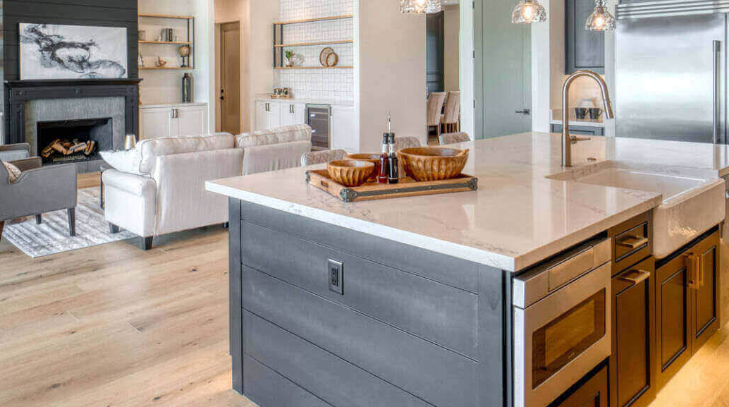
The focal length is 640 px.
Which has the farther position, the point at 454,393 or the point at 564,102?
the point at 564,102

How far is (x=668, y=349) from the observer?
2.49 metres

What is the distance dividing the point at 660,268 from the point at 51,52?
7.23 m

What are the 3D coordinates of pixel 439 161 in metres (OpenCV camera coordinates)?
(0.26, -0.15, 2.29)

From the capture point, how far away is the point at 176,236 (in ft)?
16.5

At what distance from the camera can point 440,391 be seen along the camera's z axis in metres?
1.80

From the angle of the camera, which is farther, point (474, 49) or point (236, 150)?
point (474, 49)

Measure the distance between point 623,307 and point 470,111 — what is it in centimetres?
510

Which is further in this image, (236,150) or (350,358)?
(236,150)

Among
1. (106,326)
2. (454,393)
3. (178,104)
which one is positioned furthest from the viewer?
(178,104)

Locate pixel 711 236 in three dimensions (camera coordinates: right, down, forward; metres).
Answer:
(1.41, 0.13, 2.82)

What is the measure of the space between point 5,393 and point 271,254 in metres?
1.27

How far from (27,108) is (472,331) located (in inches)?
285

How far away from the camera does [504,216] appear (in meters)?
1.93

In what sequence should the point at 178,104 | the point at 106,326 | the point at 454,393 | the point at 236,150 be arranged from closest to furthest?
the point at 454,393
the point at 106,326
the point at 236,150
the point at 178,104

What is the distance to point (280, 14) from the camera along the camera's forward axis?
10.4m

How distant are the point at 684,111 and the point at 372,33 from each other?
4581 mm

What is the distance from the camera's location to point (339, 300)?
2047mm

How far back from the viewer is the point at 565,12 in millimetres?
6007

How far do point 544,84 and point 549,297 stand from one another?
4.54m

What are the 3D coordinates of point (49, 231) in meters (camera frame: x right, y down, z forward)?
(-2.54, 0.22, 5.02)

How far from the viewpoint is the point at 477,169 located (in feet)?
9.40

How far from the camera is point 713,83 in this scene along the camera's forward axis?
189 inches
